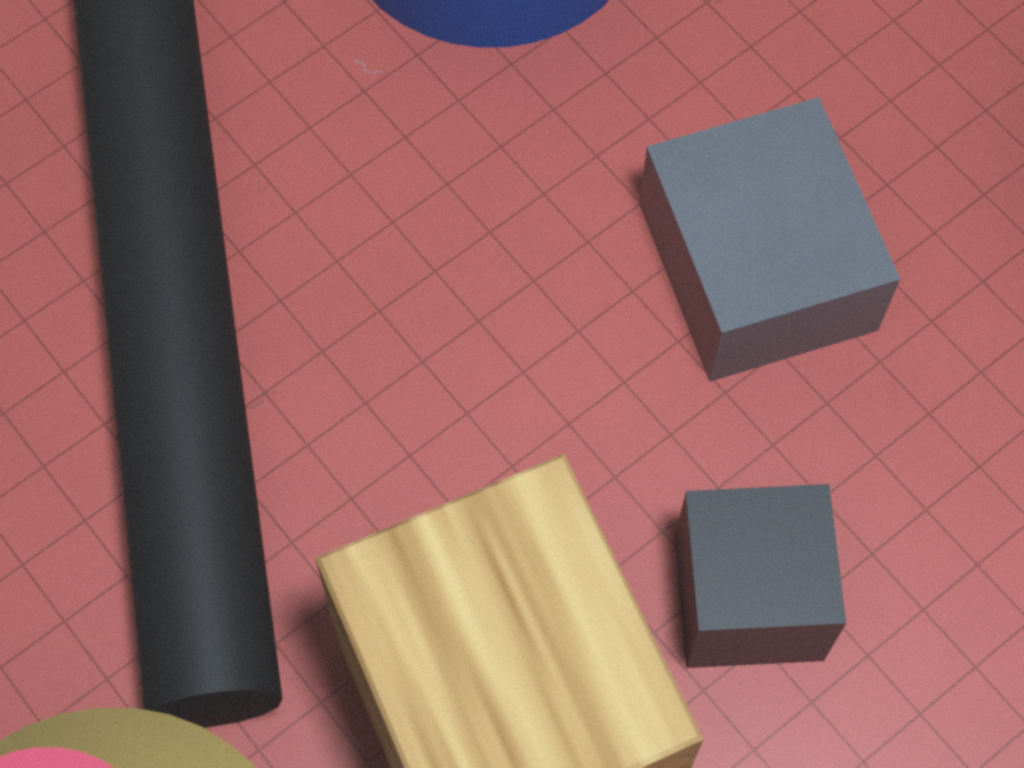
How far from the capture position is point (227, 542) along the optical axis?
1.182 feet

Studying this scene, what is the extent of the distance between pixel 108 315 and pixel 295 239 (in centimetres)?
4.6

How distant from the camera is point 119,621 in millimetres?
379

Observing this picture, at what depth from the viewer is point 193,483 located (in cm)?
36.2

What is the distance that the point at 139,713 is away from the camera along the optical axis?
0.919ft

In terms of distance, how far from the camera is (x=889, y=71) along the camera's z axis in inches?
16.80

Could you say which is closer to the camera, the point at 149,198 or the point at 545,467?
the point at 545,467

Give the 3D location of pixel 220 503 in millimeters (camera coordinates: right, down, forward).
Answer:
(-54, 22, 363)

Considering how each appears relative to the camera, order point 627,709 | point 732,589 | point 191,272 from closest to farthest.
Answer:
point 627,709 → point 732,589 → point 191,272

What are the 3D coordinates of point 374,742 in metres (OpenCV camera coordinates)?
(-0.026, 0.067, 0.370)

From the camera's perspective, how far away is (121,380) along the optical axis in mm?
375

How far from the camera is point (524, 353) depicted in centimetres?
40.1

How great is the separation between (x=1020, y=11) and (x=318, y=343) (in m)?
0.17

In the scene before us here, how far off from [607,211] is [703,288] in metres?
0.04

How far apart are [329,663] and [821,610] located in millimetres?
94

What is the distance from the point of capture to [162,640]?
35.3cm

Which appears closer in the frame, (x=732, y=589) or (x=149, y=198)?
(x=732, y=589)
